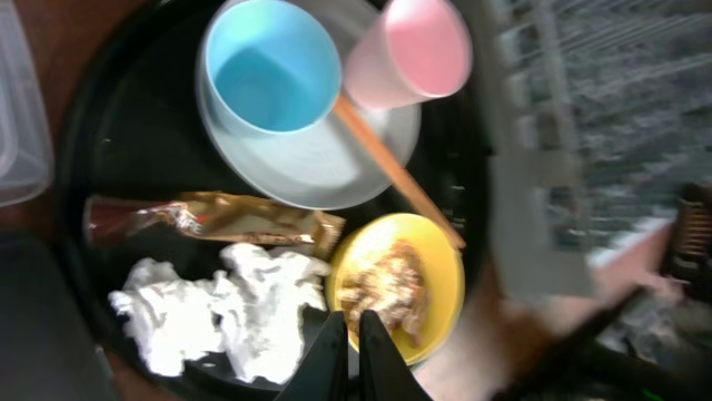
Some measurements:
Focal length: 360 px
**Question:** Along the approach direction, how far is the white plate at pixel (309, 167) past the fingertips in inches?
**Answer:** 8.4 in.

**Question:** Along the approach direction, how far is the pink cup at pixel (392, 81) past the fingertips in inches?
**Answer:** 7.7 in.

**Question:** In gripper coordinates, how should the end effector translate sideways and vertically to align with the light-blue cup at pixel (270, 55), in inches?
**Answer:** Left 2.4 in / up 2.1 in.

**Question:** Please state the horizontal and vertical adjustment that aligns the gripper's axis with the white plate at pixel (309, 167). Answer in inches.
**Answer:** Left 1.5 in / down 1.4 in.

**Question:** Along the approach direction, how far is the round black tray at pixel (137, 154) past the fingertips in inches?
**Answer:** 6.4 in.

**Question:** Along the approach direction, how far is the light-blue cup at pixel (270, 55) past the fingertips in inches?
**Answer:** 8.0 in.

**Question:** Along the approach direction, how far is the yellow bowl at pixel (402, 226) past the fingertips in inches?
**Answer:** 7.7 in.

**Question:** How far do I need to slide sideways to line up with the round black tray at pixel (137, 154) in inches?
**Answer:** Left 5.9 in.

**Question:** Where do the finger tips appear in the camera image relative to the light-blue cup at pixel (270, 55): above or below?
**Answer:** Below.

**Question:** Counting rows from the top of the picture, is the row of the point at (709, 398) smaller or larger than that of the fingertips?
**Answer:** Larger.

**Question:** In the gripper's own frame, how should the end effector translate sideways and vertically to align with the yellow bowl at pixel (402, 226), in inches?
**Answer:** Right 1.5 in / down 3.2 in.

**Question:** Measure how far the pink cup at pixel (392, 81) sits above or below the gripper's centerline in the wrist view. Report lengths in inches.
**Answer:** Up 1.4 in.

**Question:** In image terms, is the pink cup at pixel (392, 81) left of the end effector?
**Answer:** No.

